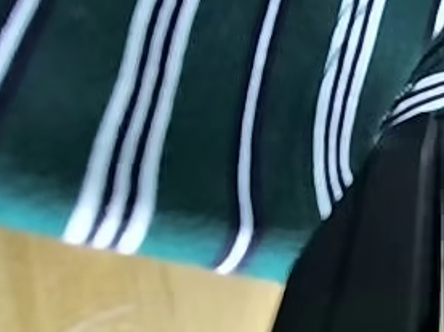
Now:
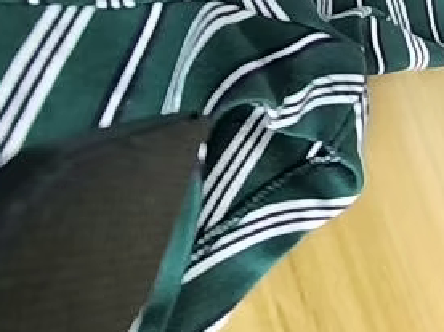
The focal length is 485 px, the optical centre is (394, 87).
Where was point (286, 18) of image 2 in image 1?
moved
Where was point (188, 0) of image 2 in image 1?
moved
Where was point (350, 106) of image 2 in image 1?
moved
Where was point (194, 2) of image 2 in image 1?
moved
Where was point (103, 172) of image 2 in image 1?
on the gripper
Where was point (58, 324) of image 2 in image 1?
on the gripper
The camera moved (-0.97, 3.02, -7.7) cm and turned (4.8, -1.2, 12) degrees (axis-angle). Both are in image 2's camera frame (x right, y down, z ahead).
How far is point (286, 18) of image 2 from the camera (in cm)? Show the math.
Same point in image 1: it moved, so can't triangulate
Depth ≈ 17.7 cm
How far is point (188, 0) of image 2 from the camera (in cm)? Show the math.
Same point in image 1: it moved, so can't triangulate
Depth ≈ 16.0 cm
